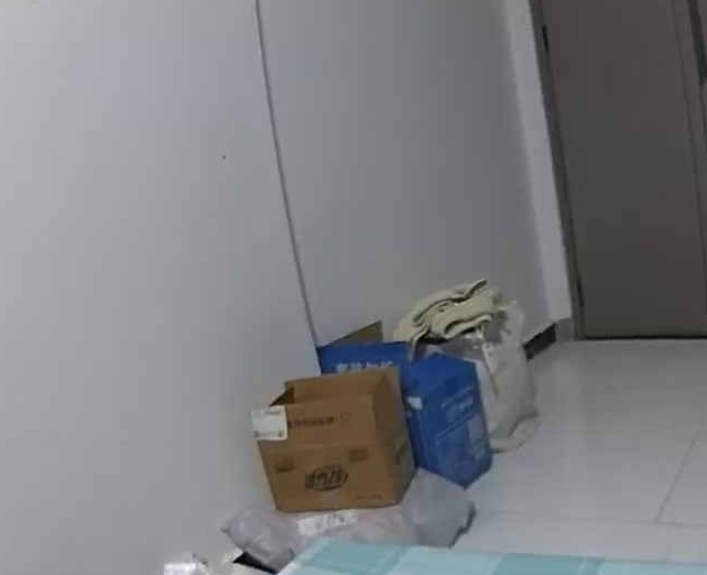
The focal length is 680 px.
Query: For this image, determine the depth of the spot at [630, 453]. Roughly is fine. Use a full sentence.
Result: The depth of the spot at [630, 453] is 1.5 meters.
Query: Quick one: depth of the spot at [464, 237]? Roughly is fine. Use a full sentence.
Result: The z-distance from the camera to the spot at [464, 237] is 2.1 meters.
Query: Find the real distance, not the image one, between the spot at [403, 295] and the spot at [273, 498]. Roughly is fine. Use a full sentence.
Result: The spot at [403, 295] and the spot at [273, 498] are 0.7 meters apart.
Query: For this image, determine the depth of the spot at [642, 49]. Roughly is fine. Use a full sentence.
Result: The spot at [642, 49] appears at a camera distance of 2.3 meters.
